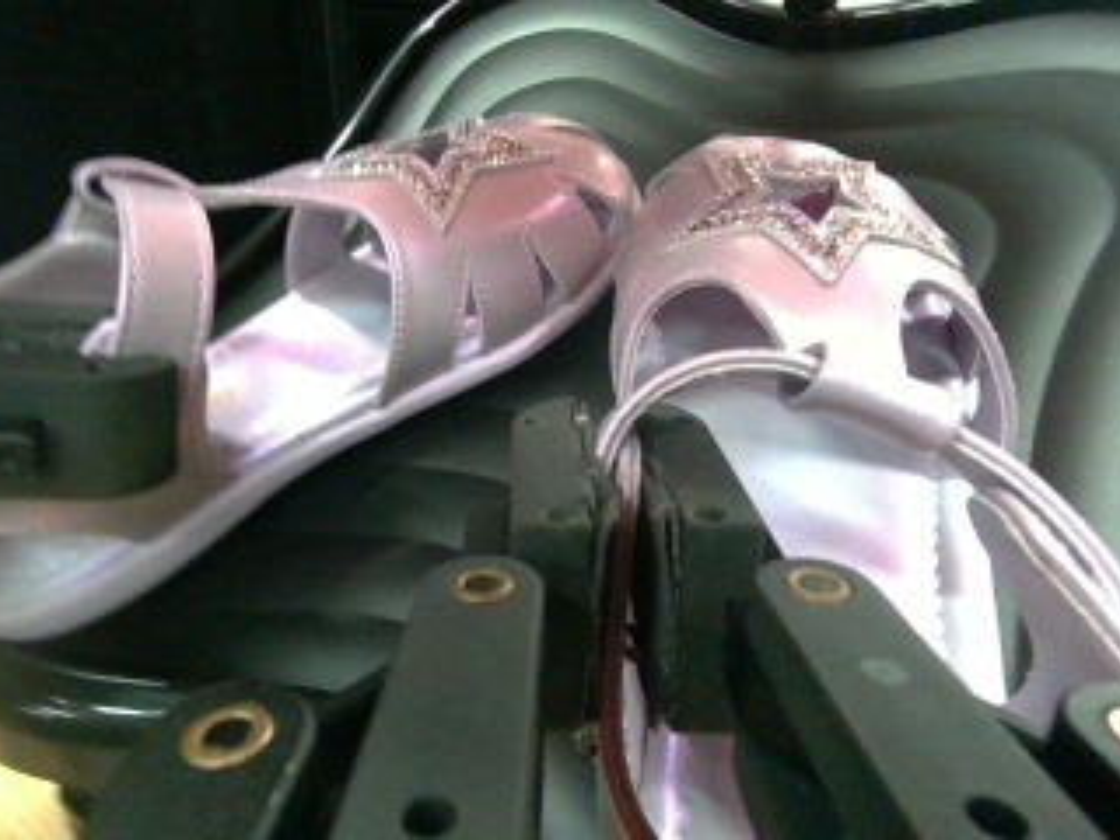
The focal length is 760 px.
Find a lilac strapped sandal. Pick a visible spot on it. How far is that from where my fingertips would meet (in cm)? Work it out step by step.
Where the fingertips would meet: at (597, 463), depth ≈ 11.2 cm
Lilac strapped sandal: at (453, 236), depth ≈ 15.8 cm
Ahead = object depth - fingertip depth = 15.8 - 11.2 = 4.6 cm
Right of the fingertips ≈ -2.6 cm
Down from the fingertips ≈ -4.4 cm
Distance = sqrt(ahead^2 + right^2 + down^2) = sqrt(4.6^2 + (-2.6)^2 + (-4.4)^2) = 6.9 cm
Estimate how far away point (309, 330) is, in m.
0.187
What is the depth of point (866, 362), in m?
0.100
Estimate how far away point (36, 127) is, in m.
0.959
